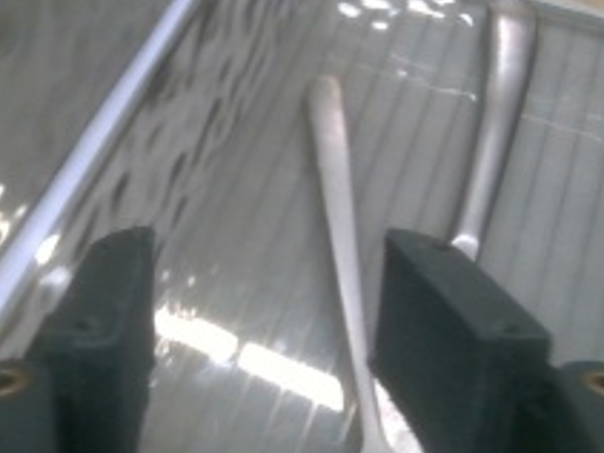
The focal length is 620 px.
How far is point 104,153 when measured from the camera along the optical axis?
12.9 cm

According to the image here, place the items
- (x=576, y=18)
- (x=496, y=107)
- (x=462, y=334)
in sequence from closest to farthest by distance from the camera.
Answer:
1. (x=462, y=334)
2. (x=496, y=107)
3. (x=576, y=18)

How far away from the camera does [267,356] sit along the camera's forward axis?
7.43 inches

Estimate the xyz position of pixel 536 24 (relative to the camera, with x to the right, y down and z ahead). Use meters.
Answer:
(0.087, -0.076, 0.250)

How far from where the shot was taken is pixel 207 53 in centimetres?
16.4

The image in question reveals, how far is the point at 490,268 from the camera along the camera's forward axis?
0.208 m

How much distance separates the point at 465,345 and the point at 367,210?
13.9 centimetres

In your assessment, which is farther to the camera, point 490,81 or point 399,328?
point 490,81

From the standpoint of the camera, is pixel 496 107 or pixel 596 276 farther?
pixel 496 107

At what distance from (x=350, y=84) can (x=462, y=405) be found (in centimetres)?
17.5

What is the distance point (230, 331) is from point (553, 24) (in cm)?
17.1

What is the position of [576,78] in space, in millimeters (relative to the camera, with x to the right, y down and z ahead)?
(98, -54, 243)

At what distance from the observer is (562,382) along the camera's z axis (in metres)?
0.070

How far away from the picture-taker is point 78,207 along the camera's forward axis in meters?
0.110

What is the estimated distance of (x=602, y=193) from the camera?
0.733 feet

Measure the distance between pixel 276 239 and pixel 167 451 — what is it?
2.93 inches

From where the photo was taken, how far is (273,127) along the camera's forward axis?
8.80 inches

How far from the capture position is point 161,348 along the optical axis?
186mm

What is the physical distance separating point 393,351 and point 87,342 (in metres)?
0.048

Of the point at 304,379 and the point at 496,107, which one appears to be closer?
the point at 304,379

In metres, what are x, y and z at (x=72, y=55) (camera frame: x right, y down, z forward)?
(-0.073, -0.054, 0.190)

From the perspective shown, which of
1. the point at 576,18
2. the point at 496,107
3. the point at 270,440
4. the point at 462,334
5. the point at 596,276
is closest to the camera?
the point at 462,334

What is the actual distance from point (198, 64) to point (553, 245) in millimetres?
129
